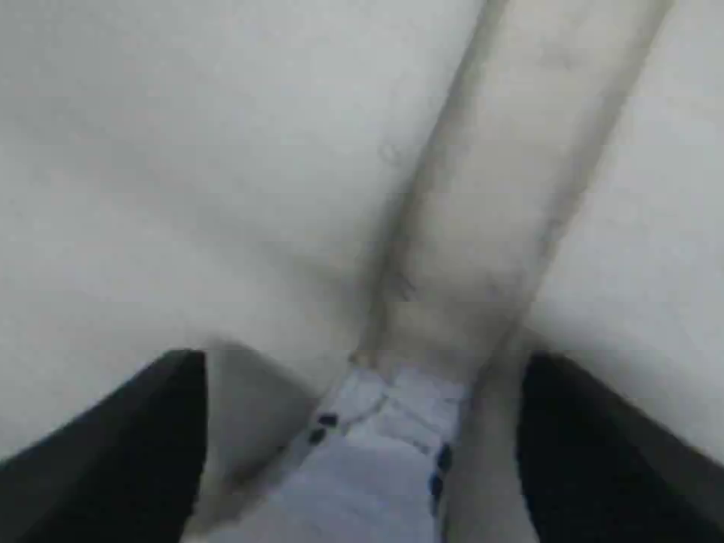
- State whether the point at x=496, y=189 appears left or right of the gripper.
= right
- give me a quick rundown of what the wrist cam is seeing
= It's a blurry close-up of a pale, whitish surface with a long greyish strip running up toward the top right. The lower end of the strip meets a whiter piece with small dark marks along its edges. Dark, out-of-focus shapes that look like gripper fingers show in the bottom corners.
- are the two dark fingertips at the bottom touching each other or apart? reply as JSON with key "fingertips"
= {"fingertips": "apart"}
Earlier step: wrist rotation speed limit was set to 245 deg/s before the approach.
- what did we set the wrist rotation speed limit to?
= It was set to 245 deg/s.
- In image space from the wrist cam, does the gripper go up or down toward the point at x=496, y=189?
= up
